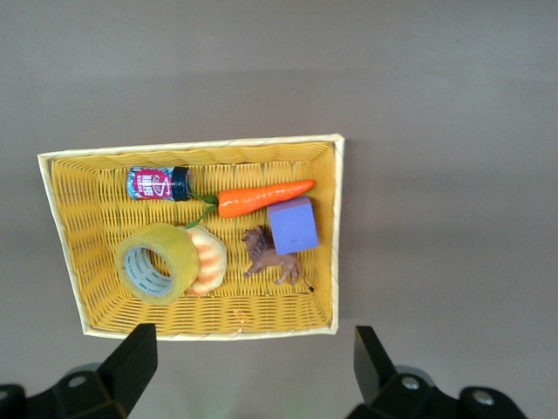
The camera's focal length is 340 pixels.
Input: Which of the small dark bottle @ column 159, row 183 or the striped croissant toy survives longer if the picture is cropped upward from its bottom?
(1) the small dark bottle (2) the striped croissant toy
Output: 1
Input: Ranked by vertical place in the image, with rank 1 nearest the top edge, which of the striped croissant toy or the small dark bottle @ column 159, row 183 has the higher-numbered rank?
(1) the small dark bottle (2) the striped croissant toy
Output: 2
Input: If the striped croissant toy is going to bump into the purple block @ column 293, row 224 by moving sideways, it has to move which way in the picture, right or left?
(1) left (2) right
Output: 2
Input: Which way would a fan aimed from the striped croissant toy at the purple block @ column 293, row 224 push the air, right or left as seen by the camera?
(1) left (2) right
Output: 2
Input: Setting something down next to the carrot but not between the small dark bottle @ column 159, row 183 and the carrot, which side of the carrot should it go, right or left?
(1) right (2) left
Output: 1
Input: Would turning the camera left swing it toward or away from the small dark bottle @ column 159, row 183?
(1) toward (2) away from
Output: 1
